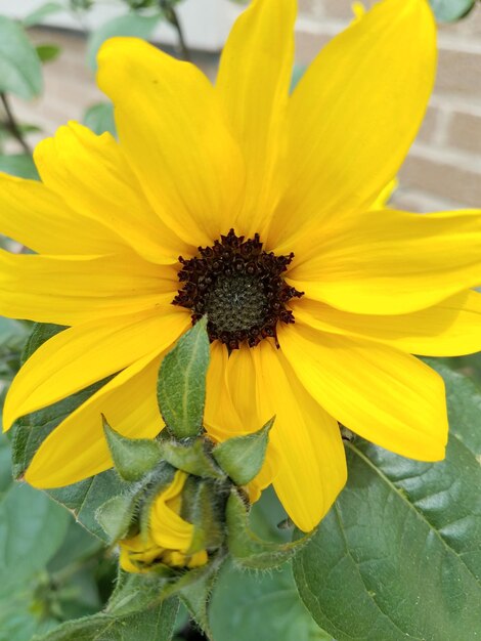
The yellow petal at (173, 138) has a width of 0.8 inches.
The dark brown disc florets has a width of 1.0 inches.
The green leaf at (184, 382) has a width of 0.3 inches.
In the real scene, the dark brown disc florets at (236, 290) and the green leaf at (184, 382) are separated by 2.6 inches, point to point.
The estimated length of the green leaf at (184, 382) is 0.8 inches.
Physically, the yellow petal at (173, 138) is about 1.7 inches in length.
